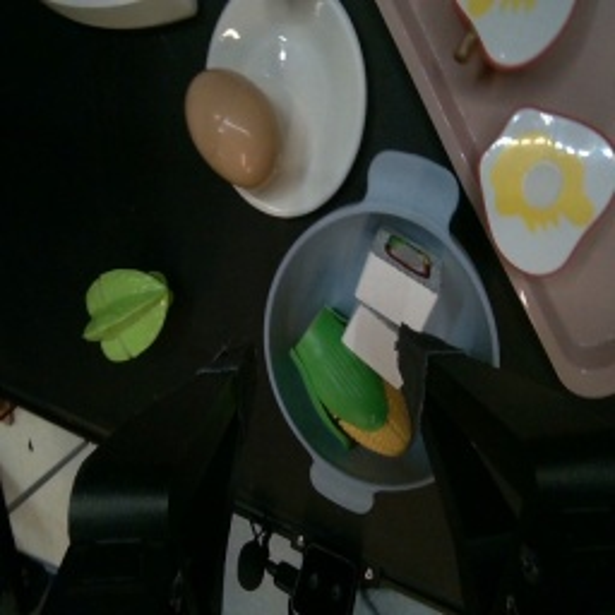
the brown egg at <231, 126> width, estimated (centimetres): 4.7
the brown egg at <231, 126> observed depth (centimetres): 21.2
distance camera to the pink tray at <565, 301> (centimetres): 21.1
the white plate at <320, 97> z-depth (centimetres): 22.7
